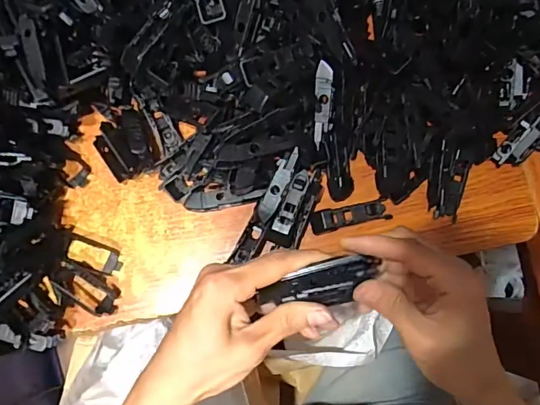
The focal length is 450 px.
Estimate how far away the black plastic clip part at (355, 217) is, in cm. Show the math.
Edges: (310, 224), (386, 207)
True size ≈ 6.5 cm
Size in pixels = √((386 − 310)² + (224 − 207)²) = 78 px
Depth = focal length × true size / size in pixels = 450 × 6.5 / 78 = 37.5 cm
